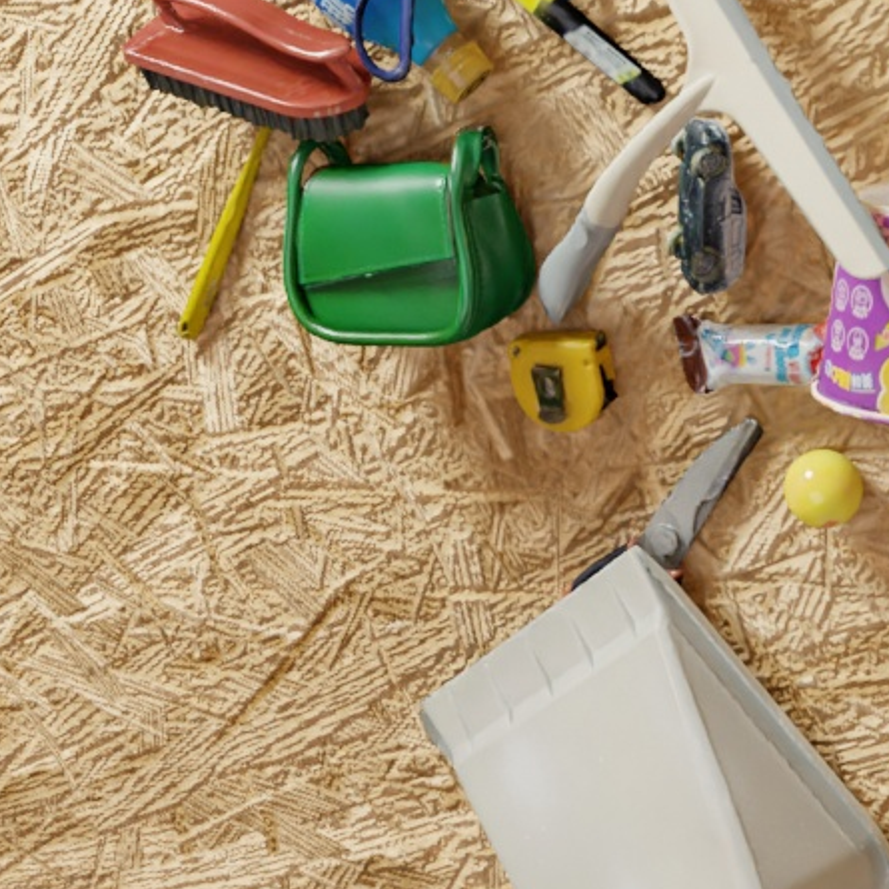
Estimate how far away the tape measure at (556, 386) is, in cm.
100.5
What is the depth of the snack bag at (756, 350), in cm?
94.3
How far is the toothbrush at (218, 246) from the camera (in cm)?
108.3
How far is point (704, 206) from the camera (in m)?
0.907
